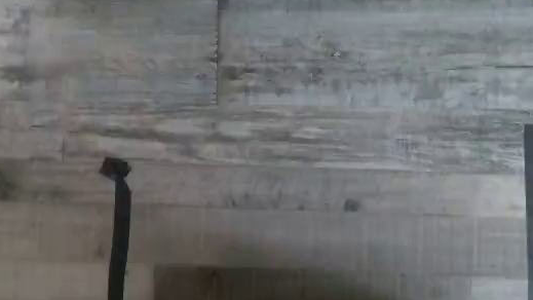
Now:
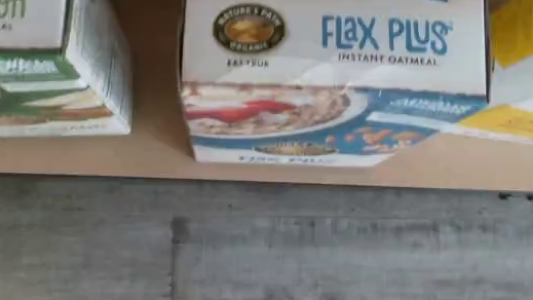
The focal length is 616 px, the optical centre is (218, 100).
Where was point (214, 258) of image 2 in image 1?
[247, 19]
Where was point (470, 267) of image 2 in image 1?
[432, 23]
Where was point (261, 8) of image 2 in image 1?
out of view
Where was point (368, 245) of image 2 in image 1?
[358, 8]
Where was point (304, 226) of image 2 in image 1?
out of view
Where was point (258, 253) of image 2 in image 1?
[278, 15]
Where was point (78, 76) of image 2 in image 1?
out of view
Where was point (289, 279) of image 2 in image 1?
[300, 33]
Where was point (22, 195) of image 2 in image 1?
out of view
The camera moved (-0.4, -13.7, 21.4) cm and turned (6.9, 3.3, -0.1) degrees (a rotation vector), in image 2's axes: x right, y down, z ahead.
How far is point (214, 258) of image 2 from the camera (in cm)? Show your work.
Match in image 1: (247, 19)
Lens distortion: small
Corrected for the turn = (247, 19) rotated by (-6.9, -3.3, 0.1) degrees = (211, 94)
Disparity in y = 94 − 258 = -164 px
Pixels from centre = 94 − 100 = -6 px
Depth = (focal length × move down − pixels from centre × move ahead) / disparity = (616 × (-13.7) − (-6) × 21.4) / (-164) = (-8439.2 − (-128.4)) / (-164) = -8310.8 / (-164) = 50.7 cm
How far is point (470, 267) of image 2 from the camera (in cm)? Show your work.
Match in image 1: (432, 23)
Lens distortion: small
Corrected for the turn = (432, 23) rotated by (-6.9, -3.3, 0.1) degrees = (392, 99)
Disparity in y = 99 − 267 = -168 px
Pixels from centre = 99 − 100 = -1 px
Depth = (focal length × move down − pixels from centre × move ahead) / disparity = (616 × (-13.7) − (-1) × 21.4) / (-168) = (-8439.2 − (-21.4)) / (-168) = -8417.8 / (-168) = 50.1 cm
